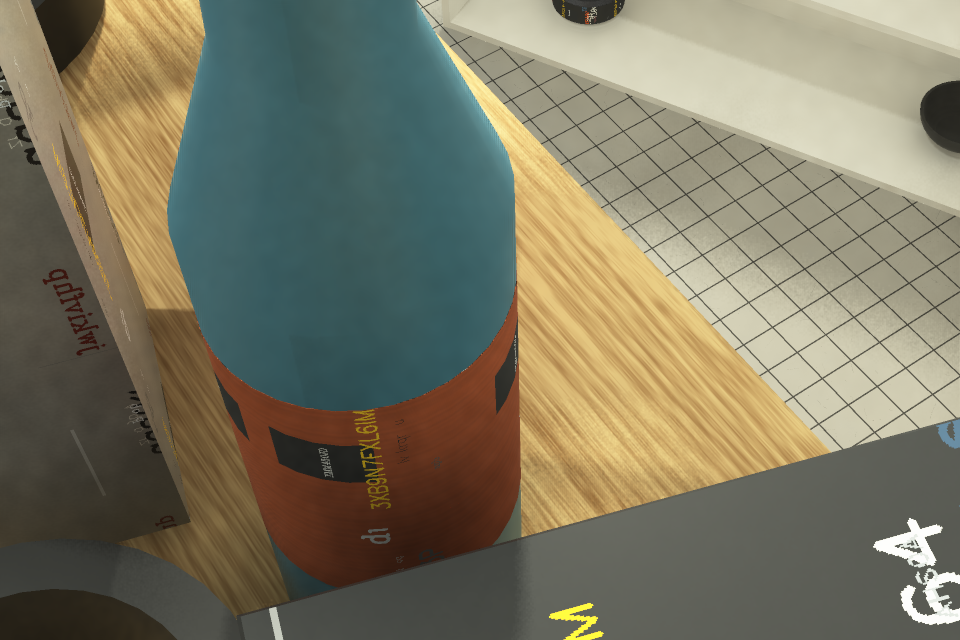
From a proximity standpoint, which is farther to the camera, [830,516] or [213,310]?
[830,516]

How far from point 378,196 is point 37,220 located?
0.267ft

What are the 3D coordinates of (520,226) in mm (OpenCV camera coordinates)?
(12, -27, 424)

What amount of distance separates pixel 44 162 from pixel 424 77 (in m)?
0.083

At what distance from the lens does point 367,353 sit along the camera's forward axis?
24.0 centimetres

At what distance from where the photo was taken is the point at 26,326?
29.3 centimetres

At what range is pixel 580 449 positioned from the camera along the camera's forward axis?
380 mm

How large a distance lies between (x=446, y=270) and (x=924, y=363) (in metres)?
1.266

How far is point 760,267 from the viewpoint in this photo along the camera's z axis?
1.497 metres

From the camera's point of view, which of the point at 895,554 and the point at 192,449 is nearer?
the point at 895,554

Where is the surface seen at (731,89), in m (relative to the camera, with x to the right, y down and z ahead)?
(0.280, -0.256, 1.628)

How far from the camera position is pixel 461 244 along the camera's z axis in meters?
0.236

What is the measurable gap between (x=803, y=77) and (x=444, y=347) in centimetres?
146.1

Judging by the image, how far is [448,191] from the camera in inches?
9.07

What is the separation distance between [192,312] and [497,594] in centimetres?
18.1

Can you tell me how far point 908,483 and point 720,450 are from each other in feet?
0.371

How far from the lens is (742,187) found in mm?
1558

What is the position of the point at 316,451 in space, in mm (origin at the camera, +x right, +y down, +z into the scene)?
(-30, 24, 267)

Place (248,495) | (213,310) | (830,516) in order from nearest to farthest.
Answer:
(213,310)
(830,516)
(248,495)

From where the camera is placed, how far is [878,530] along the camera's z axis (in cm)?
26.2

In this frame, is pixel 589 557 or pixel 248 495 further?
pixel 248 495

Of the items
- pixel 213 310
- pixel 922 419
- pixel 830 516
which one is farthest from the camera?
pixel 922 419

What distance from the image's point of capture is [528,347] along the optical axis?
0.399 meters
